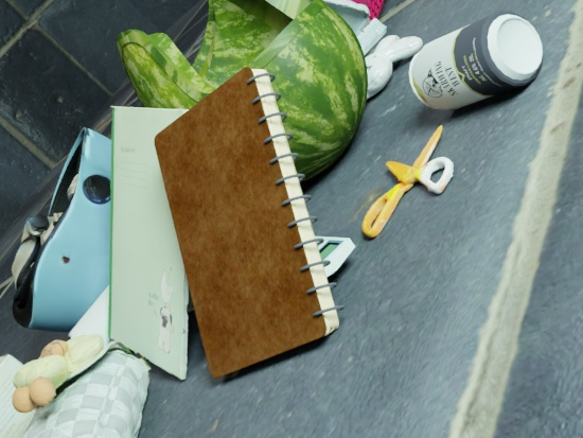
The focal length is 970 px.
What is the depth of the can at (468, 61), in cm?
84.4
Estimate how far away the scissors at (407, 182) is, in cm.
82.9
